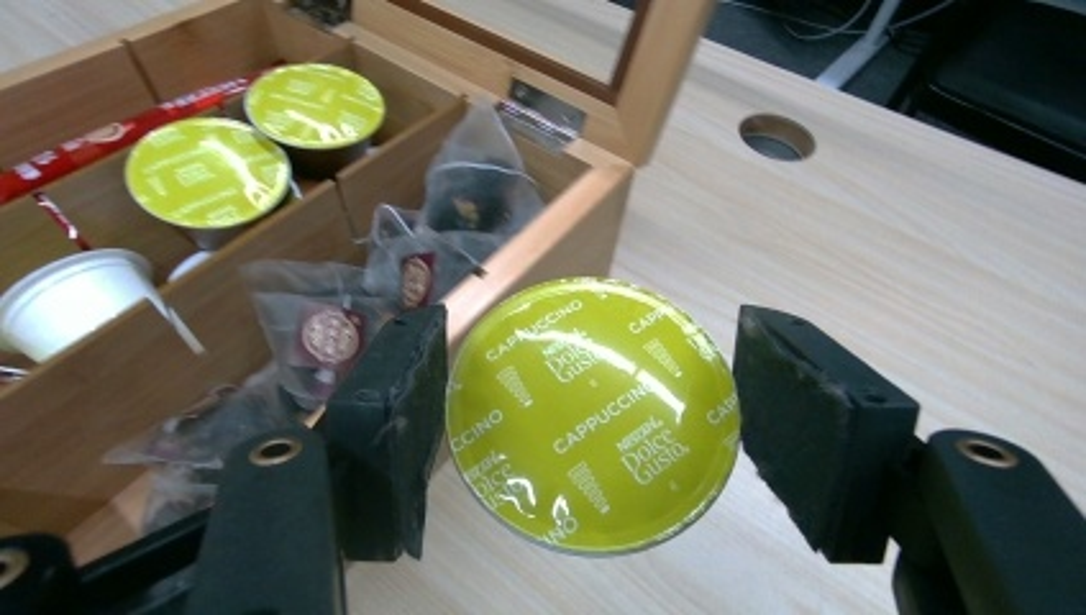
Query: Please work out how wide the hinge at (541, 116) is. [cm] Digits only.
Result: 2.1
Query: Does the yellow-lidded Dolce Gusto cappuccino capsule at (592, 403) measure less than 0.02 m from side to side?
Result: No
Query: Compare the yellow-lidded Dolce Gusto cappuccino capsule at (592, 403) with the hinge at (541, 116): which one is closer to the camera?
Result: yellow-lidded Dolce Gusto cappuccino capsule
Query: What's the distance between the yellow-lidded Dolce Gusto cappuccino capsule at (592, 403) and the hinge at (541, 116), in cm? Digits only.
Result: 17.2
